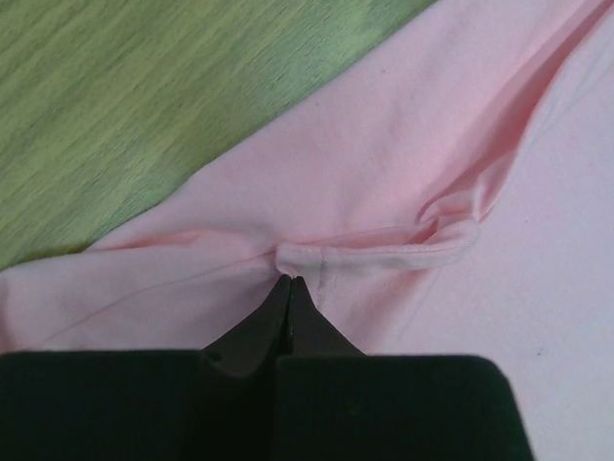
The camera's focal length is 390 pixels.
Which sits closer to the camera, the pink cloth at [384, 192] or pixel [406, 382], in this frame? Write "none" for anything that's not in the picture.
Pixel [406, 382]
